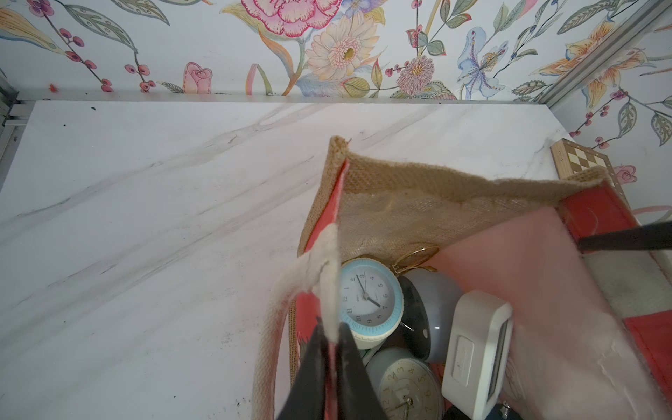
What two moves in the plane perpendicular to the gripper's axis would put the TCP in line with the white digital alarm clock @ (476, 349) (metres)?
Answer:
Right: 0.104 metres; down: 0.077 metres.
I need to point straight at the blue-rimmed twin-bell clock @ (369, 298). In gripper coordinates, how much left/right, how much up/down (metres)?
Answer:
Right: 0.038 metres; down: 0.108 metres.
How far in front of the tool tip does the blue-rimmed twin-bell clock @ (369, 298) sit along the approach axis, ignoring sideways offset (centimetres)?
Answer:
11.9 centimetres.
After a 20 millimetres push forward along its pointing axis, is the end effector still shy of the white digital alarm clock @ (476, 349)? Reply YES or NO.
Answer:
YES.
